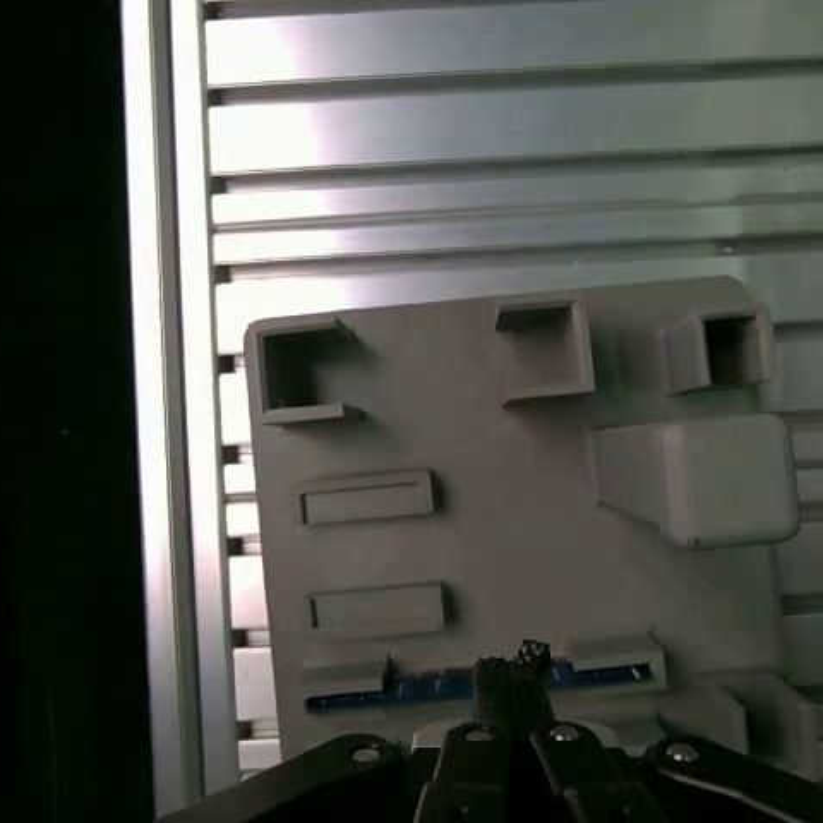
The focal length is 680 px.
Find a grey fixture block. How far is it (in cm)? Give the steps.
Pixel: (714, 479)
Opposite edges: (689, 421), (702, 547)
Size in the image = sqrt((702 - 689)**2 + (547 - 421)**2) = 127 px
Real size ~ 2.8 cm
Distance = focal length * real size / size in the image = 680 * 2.8 / 127 = 15.0 cm
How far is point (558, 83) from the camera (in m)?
0.301
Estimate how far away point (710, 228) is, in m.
0.298
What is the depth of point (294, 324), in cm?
25.3
